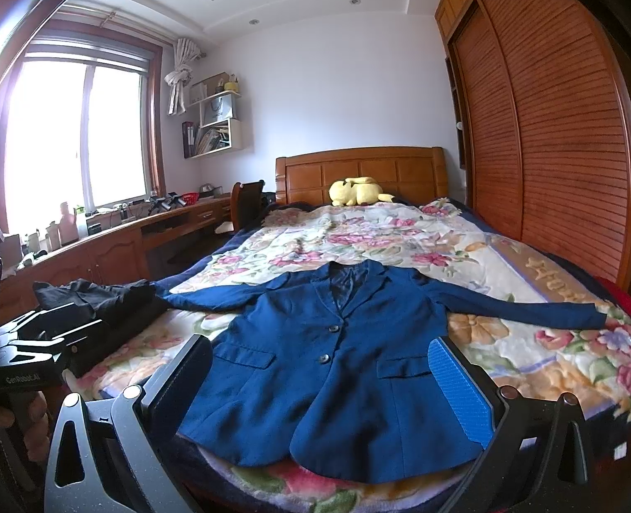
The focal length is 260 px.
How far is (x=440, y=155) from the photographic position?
172.8 cm

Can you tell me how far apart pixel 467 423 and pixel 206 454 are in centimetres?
29.4

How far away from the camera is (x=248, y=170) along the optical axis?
2137 mm

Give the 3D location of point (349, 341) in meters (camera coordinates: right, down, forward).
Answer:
(0.060, 0.148, 0.428)

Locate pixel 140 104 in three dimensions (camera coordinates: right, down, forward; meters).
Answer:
(-1.417, -1.230, 1.424)

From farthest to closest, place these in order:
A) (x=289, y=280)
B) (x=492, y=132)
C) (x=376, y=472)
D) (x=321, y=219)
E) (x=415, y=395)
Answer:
1. (x=321, y=219)
2. (x=492, y=132)
3. (x=289, y=280)
4. (x=415, y=395)
5. (x=376, y=472)

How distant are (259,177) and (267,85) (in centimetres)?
85.9

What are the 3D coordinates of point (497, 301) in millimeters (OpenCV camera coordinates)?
(383, 92, 432)

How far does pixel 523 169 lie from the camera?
2.565 feet

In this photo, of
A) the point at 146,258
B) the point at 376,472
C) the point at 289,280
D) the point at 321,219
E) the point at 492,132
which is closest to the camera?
the point at 376,472

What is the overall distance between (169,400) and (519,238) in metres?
1.284

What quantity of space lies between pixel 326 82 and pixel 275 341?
208.5 centimetres

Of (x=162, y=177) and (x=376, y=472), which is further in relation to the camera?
(x=162, y=177)

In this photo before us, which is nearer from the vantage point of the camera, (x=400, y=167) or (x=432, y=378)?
(x=432, y=378)

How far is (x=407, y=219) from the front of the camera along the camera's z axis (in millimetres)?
1362

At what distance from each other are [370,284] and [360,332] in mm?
214

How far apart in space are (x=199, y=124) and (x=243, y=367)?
2245 mm

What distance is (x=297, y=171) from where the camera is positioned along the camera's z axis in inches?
77.91

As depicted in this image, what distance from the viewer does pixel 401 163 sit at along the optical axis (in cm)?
180.3

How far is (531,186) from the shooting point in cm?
73.7

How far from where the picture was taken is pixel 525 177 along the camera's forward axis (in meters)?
0.778

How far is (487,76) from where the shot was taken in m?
0.868

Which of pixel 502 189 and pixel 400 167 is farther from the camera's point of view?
pixel 400 167
